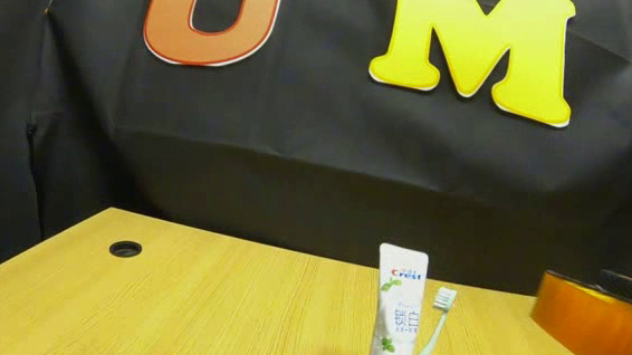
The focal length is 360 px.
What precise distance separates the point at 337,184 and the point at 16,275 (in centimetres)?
50.1

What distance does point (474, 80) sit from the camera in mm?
525

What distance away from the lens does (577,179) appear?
51.4 centimetres

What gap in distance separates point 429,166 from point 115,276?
493 millimetres

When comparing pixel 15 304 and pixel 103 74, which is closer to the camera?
pixel 15 304

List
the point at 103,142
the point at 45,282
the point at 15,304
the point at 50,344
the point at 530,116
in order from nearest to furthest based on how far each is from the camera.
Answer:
the point at 50,344 < the point at 15,304 < the point at 45,282 < the point at 530,116 < the point at 103,142

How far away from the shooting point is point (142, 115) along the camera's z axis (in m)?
0.577

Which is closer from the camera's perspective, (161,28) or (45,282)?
(45,282)

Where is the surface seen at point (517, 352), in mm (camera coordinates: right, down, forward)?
(283, 250, 372)

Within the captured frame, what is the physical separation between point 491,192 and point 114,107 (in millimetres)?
680

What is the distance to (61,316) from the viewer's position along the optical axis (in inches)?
11.40

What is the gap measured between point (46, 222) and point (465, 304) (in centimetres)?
83.6

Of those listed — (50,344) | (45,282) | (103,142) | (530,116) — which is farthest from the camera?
(103,142)

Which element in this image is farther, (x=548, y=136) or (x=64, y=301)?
(x=548, y=136)

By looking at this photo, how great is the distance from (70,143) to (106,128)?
0.337ft

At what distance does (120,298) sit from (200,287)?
0.107 m

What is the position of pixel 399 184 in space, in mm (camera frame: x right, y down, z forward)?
(131, 10, 551)

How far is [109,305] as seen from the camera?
337mm

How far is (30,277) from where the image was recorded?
13.27 inches

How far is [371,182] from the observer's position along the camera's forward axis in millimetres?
555

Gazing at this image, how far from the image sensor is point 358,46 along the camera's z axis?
0.550m

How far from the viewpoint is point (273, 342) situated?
344 millimetres

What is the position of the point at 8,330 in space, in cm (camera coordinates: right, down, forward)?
(-32.0, 17.0, 23.5)
